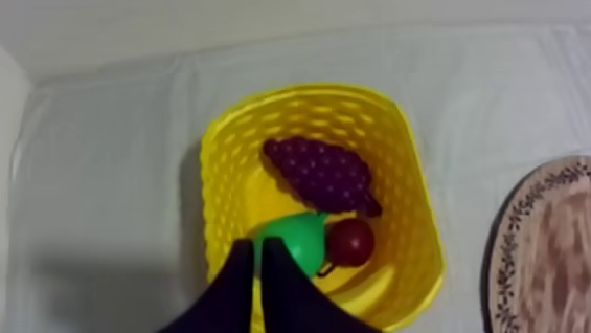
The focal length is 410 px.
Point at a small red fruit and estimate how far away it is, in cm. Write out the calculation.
Position in the image: (351, 241)
Endpoints: (336, 222), (349, 266)
Size in pixels = sqrt((349 - 336)^2 + (266 - 222)^2) = 46 px
Actual size: about 4.6 cm
Depth = focal length * actual size / size in pixels = 410 * 4.6 / 46 = 41.0 cm
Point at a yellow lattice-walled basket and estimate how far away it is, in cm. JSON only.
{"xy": [315, 98], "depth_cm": 39.7}
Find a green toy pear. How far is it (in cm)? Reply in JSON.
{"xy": [299, 238], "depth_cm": 37.1}
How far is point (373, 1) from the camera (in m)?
0.489
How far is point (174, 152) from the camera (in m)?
0.488
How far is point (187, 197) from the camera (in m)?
0.463
